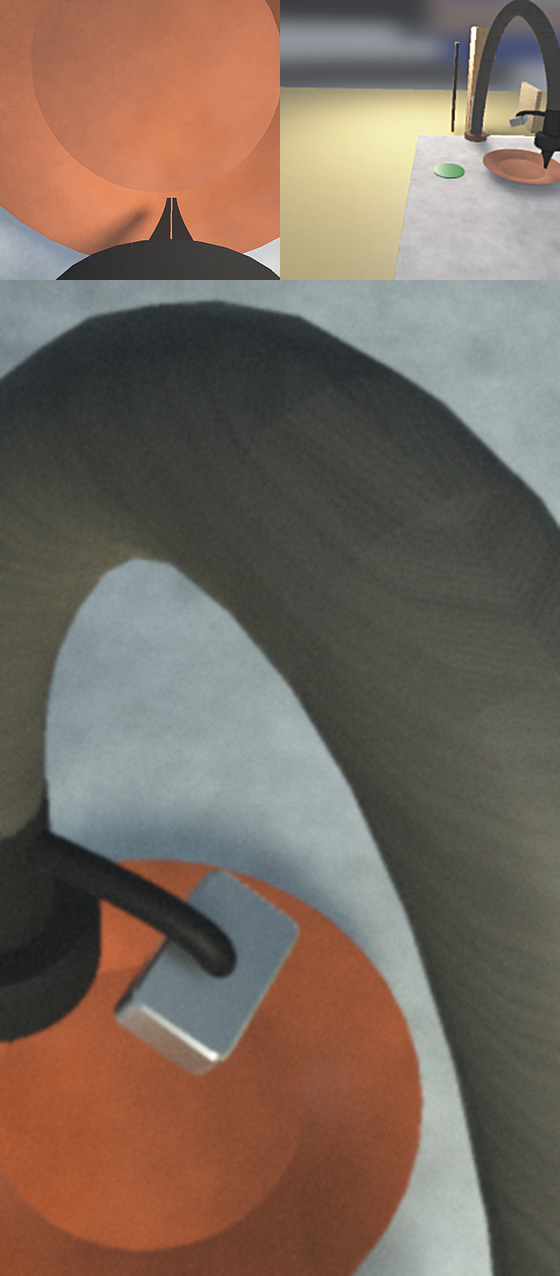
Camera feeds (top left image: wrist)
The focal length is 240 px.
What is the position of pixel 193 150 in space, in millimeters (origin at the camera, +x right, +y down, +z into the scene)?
(33, 7, 143)

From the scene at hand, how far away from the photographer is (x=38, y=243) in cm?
19.5

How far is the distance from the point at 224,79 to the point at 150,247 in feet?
0.320

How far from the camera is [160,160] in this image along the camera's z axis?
149mm

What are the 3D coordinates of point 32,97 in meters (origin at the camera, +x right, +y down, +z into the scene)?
(-0.059, -0.023, 0.144)

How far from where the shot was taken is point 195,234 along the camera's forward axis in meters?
0.156

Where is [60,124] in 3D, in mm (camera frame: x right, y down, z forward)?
(-45, -9, 149)

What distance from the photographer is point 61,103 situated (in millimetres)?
143

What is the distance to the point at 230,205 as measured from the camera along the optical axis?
148 millimetres

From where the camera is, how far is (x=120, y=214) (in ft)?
0.531

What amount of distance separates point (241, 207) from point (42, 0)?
157 millimetres

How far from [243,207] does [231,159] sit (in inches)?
1.27

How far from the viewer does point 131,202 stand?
0.527ft

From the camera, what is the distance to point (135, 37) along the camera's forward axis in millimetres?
124

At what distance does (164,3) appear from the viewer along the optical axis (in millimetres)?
116

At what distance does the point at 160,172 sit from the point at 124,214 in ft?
0.122
